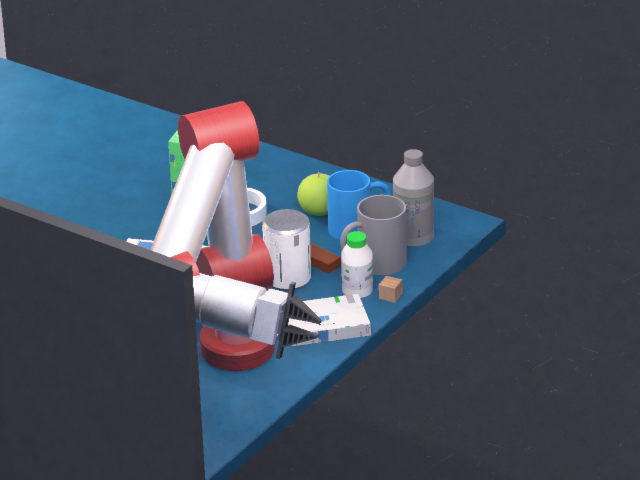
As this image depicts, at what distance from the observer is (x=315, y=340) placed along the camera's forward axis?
3.924m

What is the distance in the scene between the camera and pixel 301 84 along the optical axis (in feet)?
21.315

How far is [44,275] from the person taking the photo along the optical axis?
3.581 meters

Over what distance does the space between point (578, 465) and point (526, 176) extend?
113.4 centimetres

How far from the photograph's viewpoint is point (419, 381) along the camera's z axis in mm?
5382

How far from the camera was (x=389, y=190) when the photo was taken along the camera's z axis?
418.4 cm

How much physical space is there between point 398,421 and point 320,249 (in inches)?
47.65

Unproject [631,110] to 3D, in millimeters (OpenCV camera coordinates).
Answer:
(772, -321, 6342)

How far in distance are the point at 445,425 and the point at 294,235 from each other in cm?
134.1

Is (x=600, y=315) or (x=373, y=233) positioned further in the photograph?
(x=600, y=315)

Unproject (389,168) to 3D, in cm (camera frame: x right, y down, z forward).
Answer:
(16.7, -17.1, 613.1)

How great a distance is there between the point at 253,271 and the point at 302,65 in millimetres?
2826

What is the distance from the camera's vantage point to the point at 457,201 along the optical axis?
5.995 m

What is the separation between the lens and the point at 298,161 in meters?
4.396

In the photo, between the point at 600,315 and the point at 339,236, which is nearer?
the point at 339,236

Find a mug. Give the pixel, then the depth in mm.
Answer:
(347,198), 4132 mm

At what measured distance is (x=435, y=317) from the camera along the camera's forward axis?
5.585 meters

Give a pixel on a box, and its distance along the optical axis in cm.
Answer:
(336, 319), 394.1 cm

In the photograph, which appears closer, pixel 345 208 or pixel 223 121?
pixel 223 121
